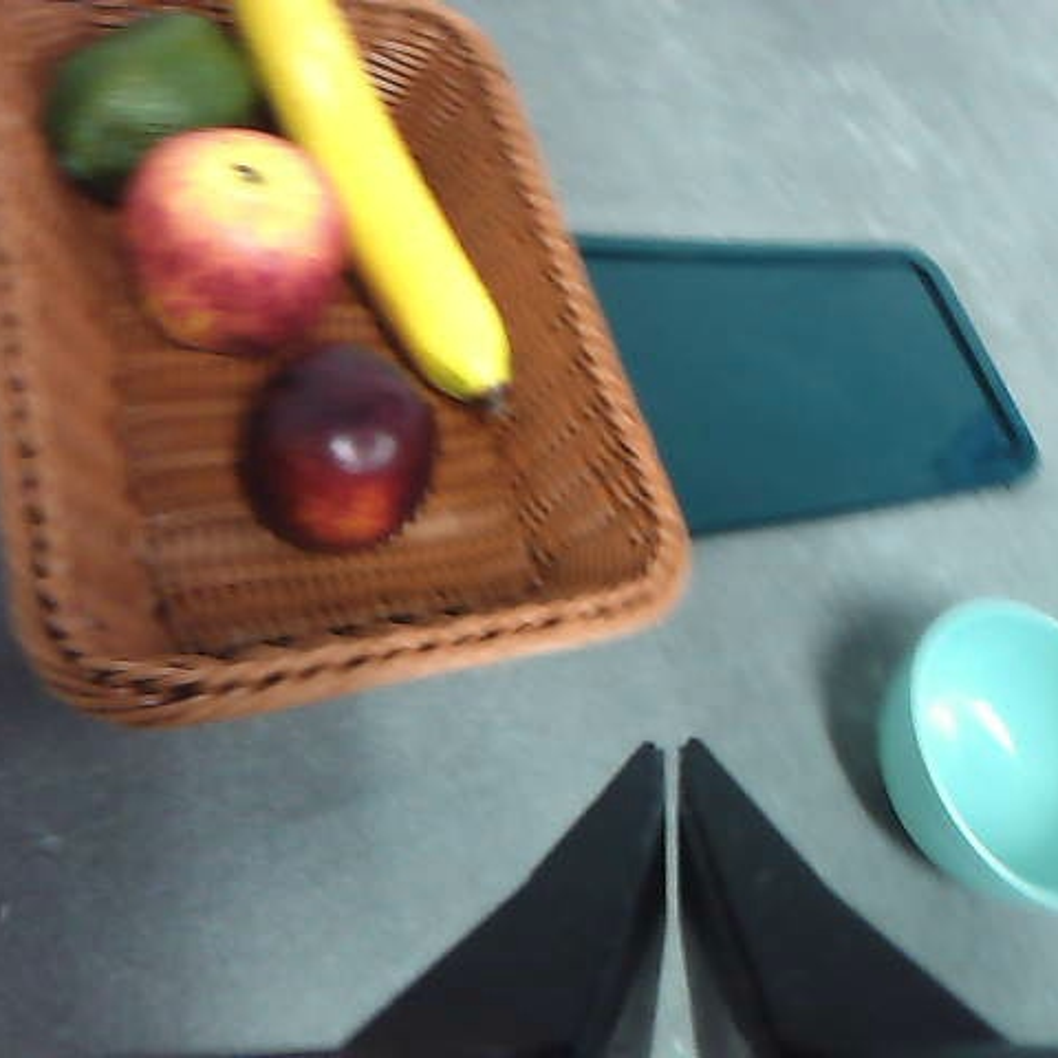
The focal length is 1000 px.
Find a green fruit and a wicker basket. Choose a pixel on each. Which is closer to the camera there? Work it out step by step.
Green fruit: pixel (168, 76), depth ≈ 35.2 cm
Wicker basket: pixel (164, 611), depth ≈ 32.0 cm
Depths: 32.0 < 35.2
Answer: wicker basket
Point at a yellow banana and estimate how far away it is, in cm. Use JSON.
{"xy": [428, 292], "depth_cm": 37.2}
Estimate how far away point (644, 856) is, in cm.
9.3
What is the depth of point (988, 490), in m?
0.534
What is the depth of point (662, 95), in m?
0.578
